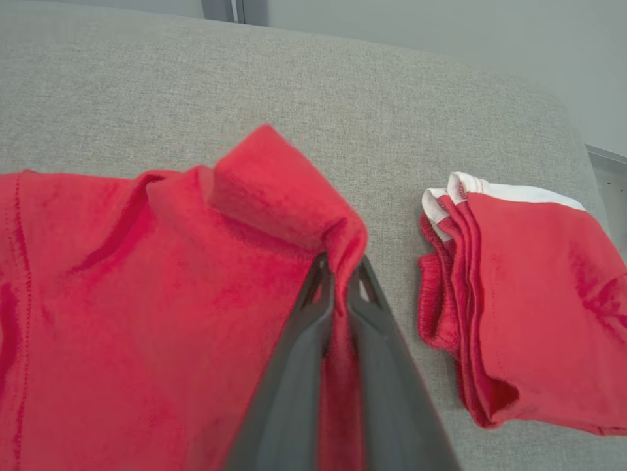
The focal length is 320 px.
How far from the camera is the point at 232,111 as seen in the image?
0.249m

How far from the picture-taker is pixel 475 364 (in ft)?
0.593

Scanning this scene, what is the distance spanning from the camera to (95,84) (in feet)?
0.794

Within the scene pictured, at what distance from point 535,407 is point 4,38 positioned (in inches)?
17.65

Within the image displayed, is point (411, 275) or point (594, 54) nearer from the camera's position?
point (411, 275)

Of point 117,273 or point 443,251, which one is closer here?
point 117,273

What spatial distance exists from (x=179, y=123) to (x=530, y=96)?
1.089ft

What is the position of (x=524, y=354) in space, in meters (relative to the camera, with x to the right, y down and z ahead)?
(0.121, 0.068, 0.178)

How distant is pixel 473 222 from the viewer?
19.3 cm

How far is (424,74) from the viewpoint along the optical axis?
0.976 feet

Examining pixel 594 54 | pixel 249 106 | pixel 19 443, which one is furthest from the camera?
pixel 594 54

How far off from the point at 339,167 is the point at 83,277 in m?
0.175

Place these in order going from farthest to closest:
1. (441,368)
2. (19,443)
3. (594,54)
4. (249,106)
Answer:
(594,54)
(249,106)
(441,368)
(19,443)

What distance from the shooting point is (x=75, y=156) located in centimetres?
21.9

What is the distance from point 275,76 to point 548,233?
9.48 inches

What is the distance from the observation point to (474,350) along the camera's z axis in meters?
0.182

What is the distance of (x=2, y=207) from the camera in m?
0.159

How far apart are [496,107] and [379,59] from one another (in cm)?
12.0

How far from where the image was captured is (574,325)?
200mm

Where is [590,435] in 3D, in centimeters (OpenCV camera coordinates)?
(19.8, 14.4, 21.5)

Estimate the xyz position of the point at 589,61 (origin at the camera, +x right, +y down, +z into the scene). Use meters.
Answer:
(0.500, -0.315, 0.540)

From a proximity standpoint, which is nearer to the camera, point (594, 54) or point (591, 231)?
point (591, 231)

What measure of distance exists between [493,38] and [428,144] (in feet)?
1.458
